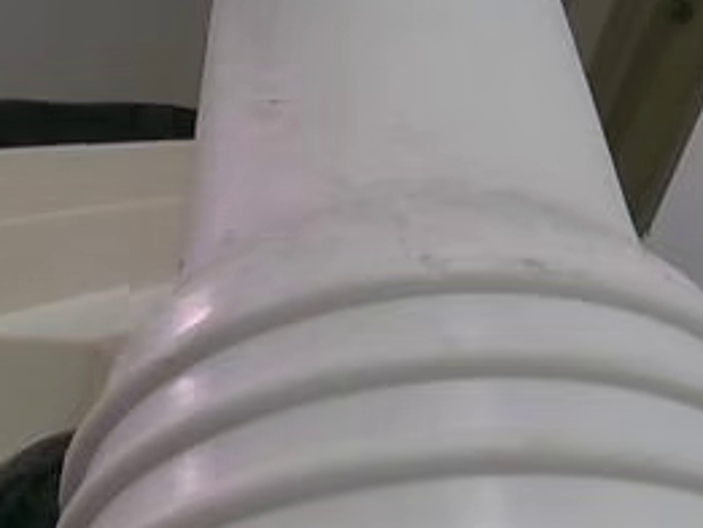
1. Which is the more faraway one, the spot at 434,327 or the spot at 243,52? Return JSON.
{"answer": "spot at 243,52"}
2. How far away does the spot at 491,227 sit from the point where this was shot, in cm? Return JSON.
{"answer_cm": 6.4}
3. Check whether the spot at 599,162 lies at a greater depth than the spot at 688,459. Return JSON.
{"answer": true}
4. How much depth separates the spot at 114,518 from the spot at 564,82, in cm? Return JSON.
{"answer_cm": 2.5}
